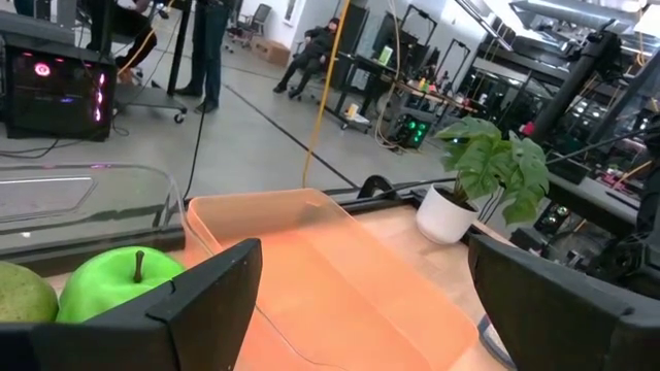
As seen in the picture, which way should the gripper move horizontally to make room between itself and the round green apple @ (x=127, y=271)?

right

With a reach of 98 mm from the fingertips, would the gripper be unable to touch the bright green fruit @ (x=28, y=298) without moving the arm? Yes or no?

yes

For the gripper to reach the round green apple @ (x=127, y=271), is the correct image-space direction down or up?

down

